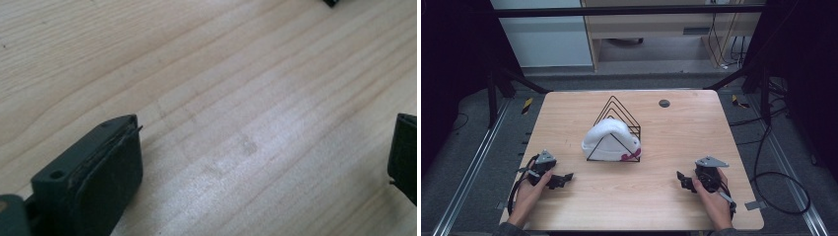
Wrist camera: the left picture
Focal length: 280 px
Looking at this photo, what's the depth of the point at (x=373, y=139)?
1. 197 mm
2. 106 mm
2
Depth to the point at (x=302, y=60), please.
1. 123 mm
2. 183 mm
1
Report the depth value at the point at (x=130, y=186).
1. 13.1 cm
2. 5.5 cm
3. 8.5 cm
3
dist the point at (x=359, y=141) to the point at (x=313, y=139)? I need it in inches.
0.7 in
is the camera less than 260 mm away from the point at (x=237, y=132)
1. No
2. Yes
2
